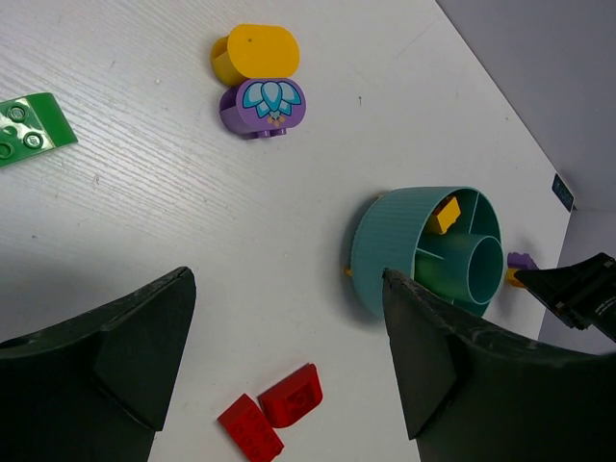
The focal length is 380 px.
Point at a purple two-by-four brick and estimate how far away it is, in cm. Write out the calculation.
Pixel: (262, 108)
Edges: (219, 108), (305, 108)
Size in pixels = 305 − 219 = 86 px
True size ≈ 6.9 cm
Distance = focal length × true size / size in pixels = 380 × 6.9 / 86 = 30.5 cm
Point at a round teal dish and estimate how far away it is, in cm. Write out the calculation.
Pixel: (458, 264)
Edges: (351, 253), (501, 250)
Size in pixels = √((501 − 351)² + (253 − 250)²) = 150 px
True size ≈ 13.9 cm
Distance = focal length × true size / size in pixels = 380 × 13.9 / 150 = 35.2 cm
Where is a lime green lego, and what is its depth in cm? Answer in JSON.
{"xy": [35, 127], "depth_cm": 21.9}
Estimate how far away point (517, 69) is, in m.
0.50
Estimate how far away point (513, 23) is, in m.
0.44
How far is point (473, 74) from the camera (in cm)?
49.9
